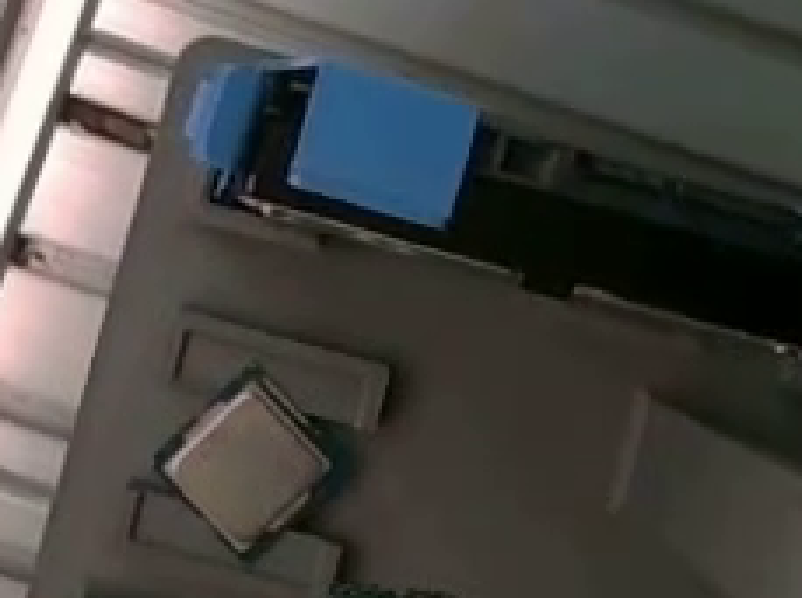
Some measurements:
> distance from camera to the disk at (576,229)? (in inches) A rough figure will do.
9 inches
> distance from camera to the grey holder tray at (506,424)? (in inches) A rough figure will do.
14 inches
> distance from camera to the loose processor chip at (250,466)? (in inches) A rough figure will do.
14 inches
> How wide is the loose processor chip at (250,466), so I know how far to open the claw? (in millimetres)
37 millimetres
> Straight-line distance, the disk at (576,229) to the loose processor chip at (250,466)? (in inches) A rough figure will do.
6 inches
